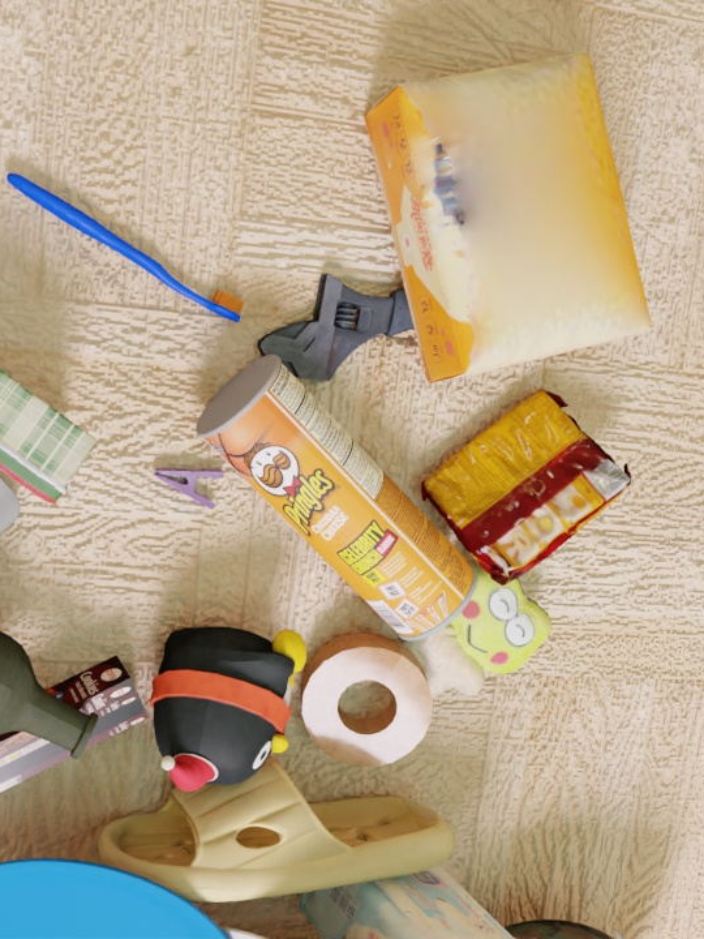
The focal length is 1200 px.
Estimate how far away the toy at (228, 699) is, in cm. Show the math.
Opposite edges: (224, 626), (224, 786)
Physical span across the line of sight ≈ 10.8 cm
Apparent span = 786 − 626 = 160 px
Depth = focal length × physical span / apparent span = 1200 × 10.8 / 160 = 81.0 cm
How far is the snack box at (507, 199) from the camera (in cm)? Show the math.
Opposite edges: (474, 71), (541, 357)
Physical span across the line of sight ≈ 19.9 cm
Apparent span = √((541 − 474)² + (357 − 71)²) = 294 px
Depth = focal length × physical span / apparent span = 1200 × 19.9 / 294 = 81.2 cm
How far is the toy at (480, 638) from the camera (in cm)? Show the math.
Opposite edges: (522, 586), (432, 692)
Physical span across the line of sight ≈ 10.3 cm
Apparent span = √((522 − 432)² + (692 − 586)²) = 139 px
Depth = focal length × physical span / apparent span = 1200 × 10.3 / 139 = 88.9 cm
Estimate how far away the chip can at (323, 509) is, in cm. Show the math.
Opposite edges: (224, 383), (455, 612)
Physical span across the line of sight ≈ 22.6 cm
Apparent span = √((455 − 224)² + (612 − 383)²) = 325 px
Depth = focal length × physical span / apparent span = 1200 × 22.6 / 325 = 83.4 cm
